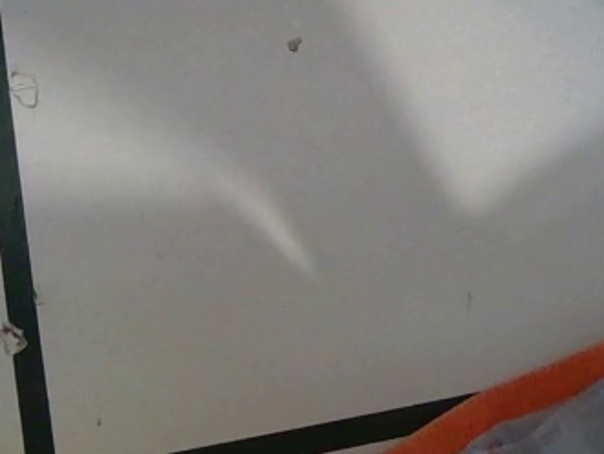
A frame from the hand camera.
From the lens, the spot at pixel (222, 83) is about 0.107 metres away.
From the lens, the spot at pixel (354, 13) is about 0.110 metres away.
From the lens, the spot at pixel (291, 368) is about 0.103 metres away.
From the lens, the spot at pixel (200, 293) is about 0.103 metres away.
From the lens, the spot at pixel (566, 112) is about 0.112 metres away.
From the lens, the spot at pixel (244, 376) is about 0.102 metres away.
